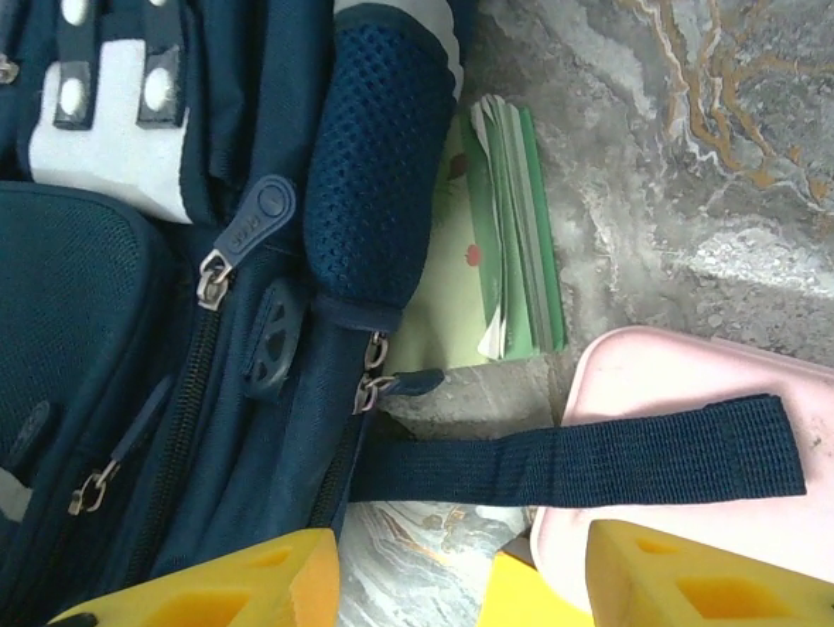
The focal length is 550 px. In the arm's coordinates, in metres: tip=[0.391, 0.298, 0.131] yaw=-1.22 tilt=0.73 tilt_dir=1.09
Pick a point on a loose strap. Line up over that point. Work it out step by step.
Loose strap: pixel (594, 450)
Where the gripper would land: (596, 476)
Gap right in the picture ~ -0.001 m
Gap up in the picture ~ 0.007 m
Picture right, in the arm's axes = (cos(yaw), sin(yaw)) = (cos(-1.22), sin(-1.22)) = (0.344, -0.939)
Picture up, in the arm's axes = (-sin(yaw), cos(yaw)) = (0.939, 0.344)
Move = gap right * picture right + gap up * picture up = -0.001 * (0.344, -0.939) + 0.007 * (0.939, 0.344) = (0.006, 0.003) m
Goal = tip + move = (0.391, 0.298) + (0.006, 0.003) = (0.397, 0.301) m
Distance to move = sqrt(0.006**2 + 0.003**2) = 0.007 m
Lined up before moving (within 0.02 m)? 0.007 < 0.02, so yes
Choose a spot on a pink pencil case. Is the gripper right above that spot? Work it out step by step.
Pink pencil case: pixel (707, 382)
Where the gripper would land: (596, 476)
Gap right in the picture ~ 0.030 m
Gap up in the picture ~ 0.026 m
Picture right, in the arm's axes = (cos(yaw), sin(yaw)) = (cos(-1.22), sin(-1.22)) = (0.344, -0.939)
Picture up, in the arm's axes = (-sin(yaw), cos(yaw)) = (0.939, 0.344)
Move = gap right * picture right + gap up * picture up = 0.030 * (0.344, -0.939) + 0.026 * (0.939, 0.344) = (0.035, -0.019) m
Goal = tip + move = (0.391, 0.298) + (0.035, -0.019) = (0.426, 0.279) m
Distance to move = sqrt(0.035**2 + (-0.019)**2) = 0.040 m
Lined up (within 0.02 m)? 0.040 >= 0.02, so no
